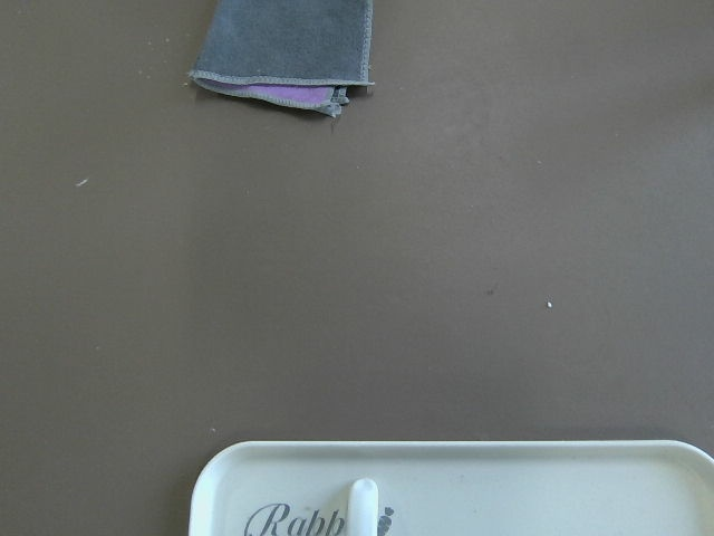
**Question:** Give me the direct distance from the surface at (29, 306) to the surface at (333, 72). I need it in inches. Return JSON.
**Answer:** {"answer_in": 10.7}

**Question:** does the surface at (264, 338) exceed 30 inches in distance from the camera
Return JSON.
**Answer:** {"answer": false}

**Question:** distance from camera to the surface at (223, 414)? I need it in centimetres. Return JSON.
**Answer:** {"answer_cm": 32.6}

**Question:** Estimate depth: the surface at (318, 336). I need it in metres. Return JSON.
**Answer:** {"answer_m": 0.337}

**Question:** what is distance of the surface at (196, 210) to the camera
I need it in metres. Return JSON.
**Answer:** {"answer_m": 0.370}

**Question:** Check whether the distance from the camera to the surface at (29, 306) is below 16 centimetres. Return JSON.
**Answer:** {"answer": false}

